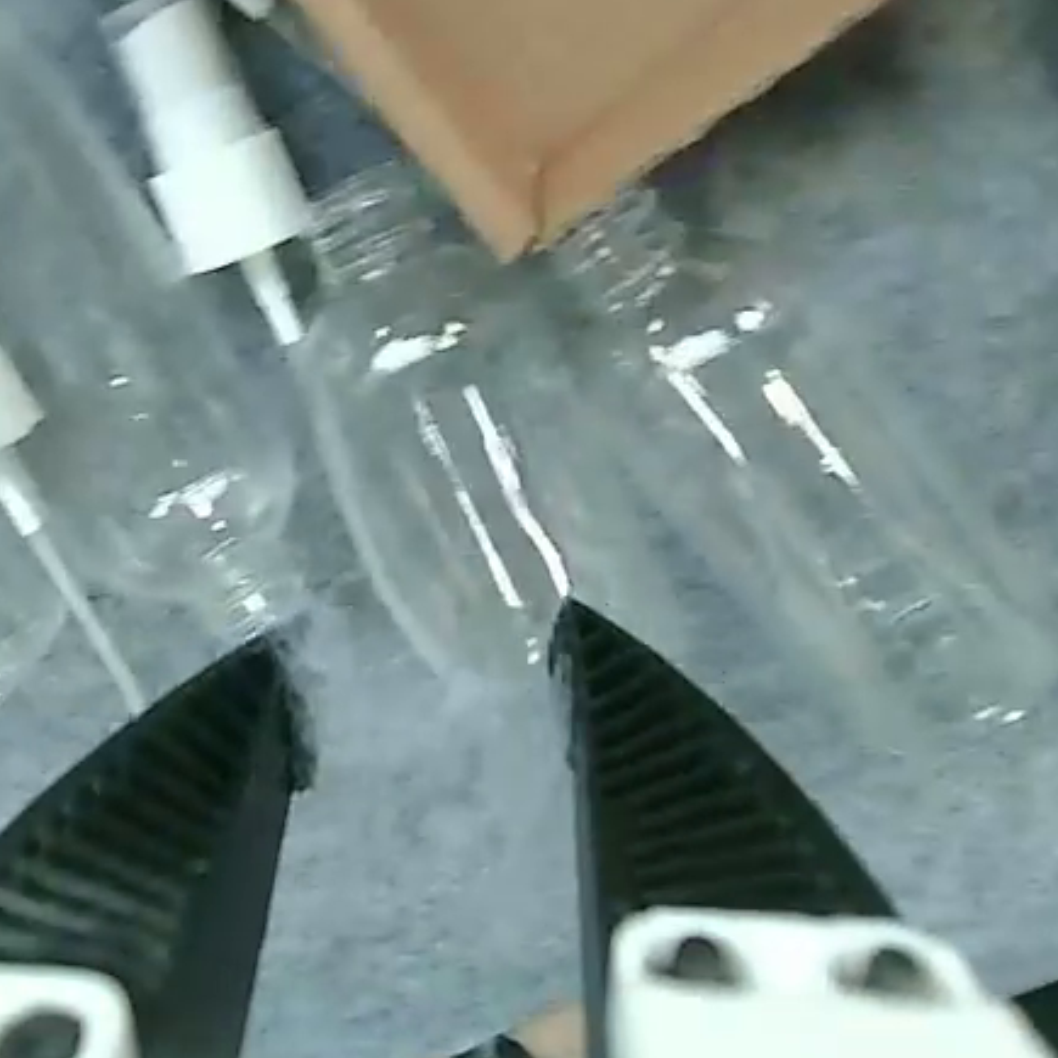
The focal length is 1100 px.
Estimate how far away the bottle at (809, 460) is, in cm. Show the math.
True size ~ 4.5 cm
Endpoints: (707, 553), (891, 387)
Apparent size = sqrt((891 - 707)**2 + (553 - 387)**2) = 248 px
Distance = focal length * true size / apparent size = 1100 * 4.5 / 248 = 20.0 cm
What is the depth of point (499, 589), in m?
0.220
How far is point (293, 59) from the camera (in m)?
0.181
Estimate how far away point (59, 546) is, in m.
0.219
